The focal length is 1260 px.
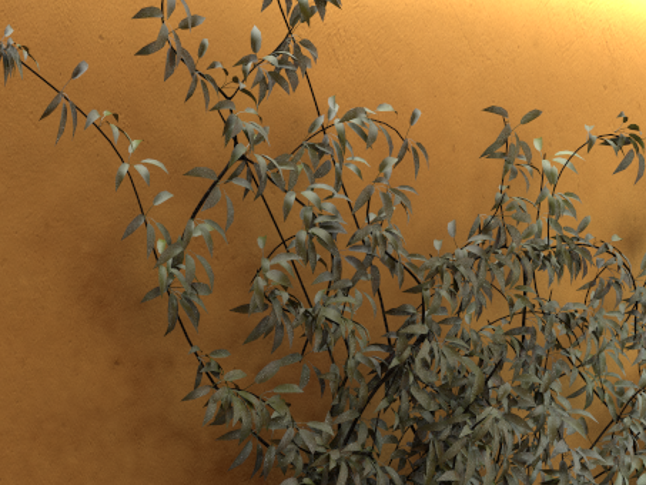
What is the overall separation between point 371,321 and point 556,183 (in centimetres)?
62

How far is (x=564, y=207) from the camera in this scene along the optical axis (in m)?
3.47

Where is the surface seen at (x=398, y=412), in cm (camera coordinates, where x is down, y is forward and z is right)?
(41, 303, 18)

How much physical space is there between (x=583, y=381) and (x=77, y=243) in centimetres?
168

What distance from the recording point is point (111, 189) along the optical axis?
286cm

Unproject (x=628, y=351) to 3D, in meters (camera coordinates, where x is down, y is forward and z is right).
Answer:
(0.34, 3.87, 0.94)

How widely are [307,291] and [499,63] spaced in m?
0.92

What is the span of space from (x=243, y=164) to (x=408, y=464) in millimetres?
982

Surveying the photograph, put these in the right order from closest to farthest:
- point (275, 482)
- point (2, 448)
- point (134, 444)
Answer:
1. point (2, 448)
2. point (134, 444)
3. point (275, 482)

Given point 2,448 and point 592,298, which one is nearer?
point 2,448

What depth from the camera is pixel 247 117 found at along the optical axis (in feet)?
10.1

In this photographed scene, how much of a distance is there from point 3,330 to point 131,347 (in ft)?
1.01

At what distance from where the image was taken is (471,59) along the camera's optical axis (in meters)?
3.52

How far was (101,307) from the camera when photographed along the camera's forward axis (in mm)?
2832

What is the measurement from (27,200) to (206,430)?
0.69 metres

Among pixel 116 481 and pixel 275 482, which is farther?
pixel 275 482

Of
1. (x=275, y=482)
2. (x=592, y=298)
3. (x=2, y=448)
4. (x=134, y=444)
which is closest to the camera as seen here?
(x=2, y=448)

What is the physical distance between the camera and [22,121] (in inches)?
108

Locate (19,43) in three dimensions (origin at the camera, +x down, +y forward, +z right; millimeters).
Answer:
(-424, 2744, -651)

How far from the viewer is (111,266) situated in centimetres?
285

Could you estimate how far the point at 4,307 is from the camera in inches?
106

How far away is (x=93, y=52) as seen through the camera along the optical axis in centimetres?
285

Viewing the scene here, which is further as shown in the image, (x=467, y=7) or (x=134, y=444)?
(x=467, y=7)
